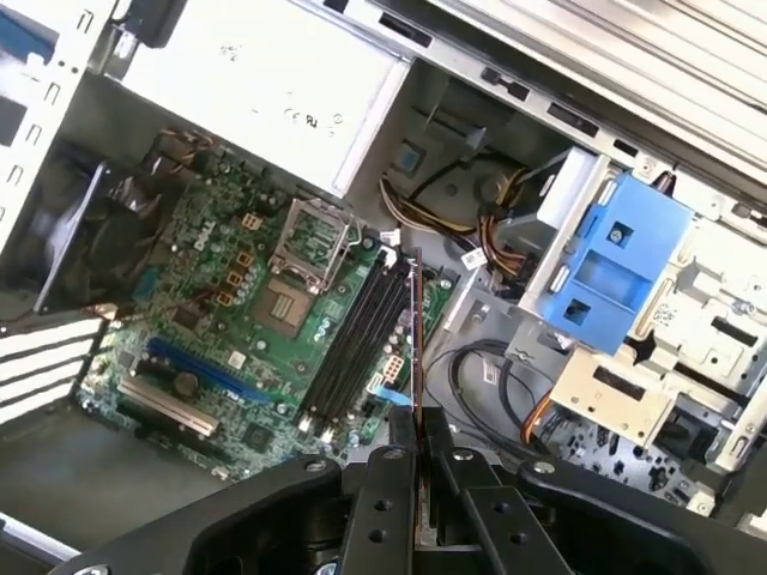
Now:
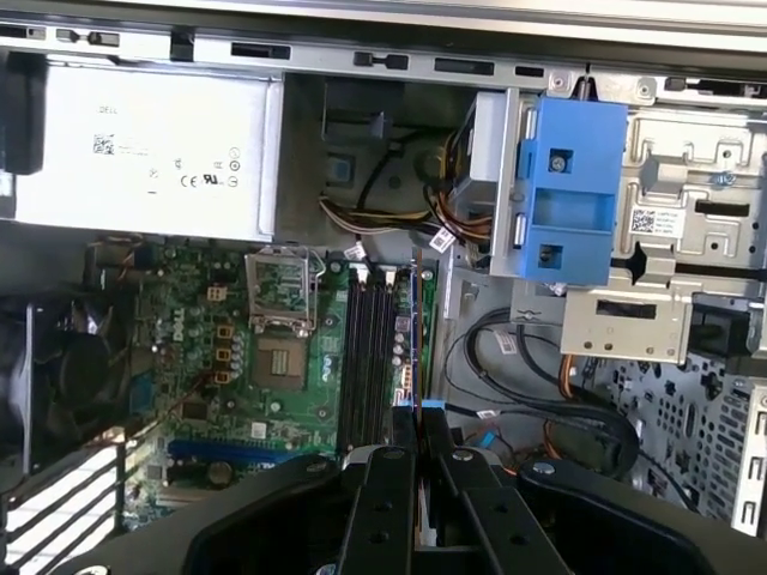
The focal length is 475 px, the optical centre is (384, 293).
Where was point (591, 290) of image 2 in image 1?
[596, 355]
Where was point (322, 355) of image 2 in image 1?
[323, 316]
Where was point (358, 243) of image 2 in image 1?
[397, 230]
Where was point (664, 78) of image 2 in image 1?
[734, 202]
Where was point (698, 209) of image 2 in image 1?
[714, 323]
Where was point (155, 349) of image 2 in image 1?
[174, 248]
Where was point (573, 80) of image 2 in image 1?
[658, 171]
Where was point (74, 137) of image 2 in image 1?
[206, 32]
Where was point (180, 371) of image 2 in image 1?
[187, 278]
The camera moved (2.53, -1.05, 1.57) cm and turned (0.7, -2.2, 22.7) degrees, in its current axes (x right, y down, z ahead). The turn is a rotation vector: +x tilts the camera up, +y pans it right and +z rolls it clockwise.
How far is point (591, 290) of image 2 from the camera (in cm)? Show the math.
In image 1: (596, 355)
Lens distortion: small
With the camera's turn undone = (596, 355) rotated by (-0.7, 2.2, -22.7) degrees = (627, 270)
Shift in x = 627 - 591 = 36 px
Pixels from centre = 627 - 384 = 243 px
Depth = (focal length · move right - pixels from centre · move ahead) / shift = (475 · 2.53 - 243 · 1.57) / 36 = (1201.75 - 381.51) / 36 = 820.24 / 36 = 22.8 cm
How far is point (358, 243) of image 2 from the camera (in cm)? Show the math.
In image 1: (397, 230)
Lens distortion: small
With the camera's turn undone = (397, 230) rotated by (-0.7, 2.2, -22.7) degrees = (391, 232)
Shift in x = 391 - 358 = 33 px
Pixels from centre = 391 - 384 = 7 px
Depth = (focal length · move right - pixels from centre · move ahead) / shift = (475 · 2.53 - 7 · 1.57) / 33 = (1201.75 - 10.99) / 33 = 1190.76 / 33 = 36.1 cm
